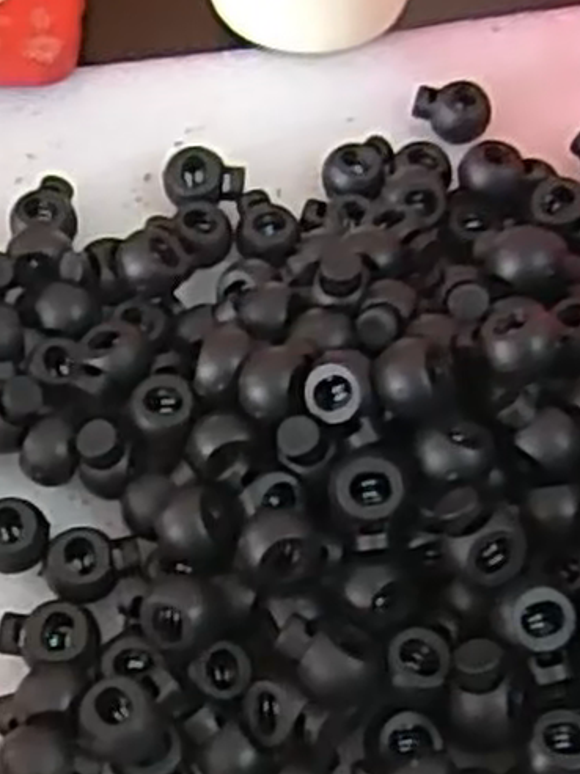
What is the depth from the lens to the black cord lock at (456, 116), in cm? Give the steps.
Edge pixels: (411, 112), (492, 112)
Actual span parallel to the image plane ≈ 2.4 cm
Apparent span = 492 - 411 = 81 px
Focal length ≈ 1140 px
Distance from the camera = focal length · actual span / apparent span = 1140 · 2.4 / 81 = 33.8 cm
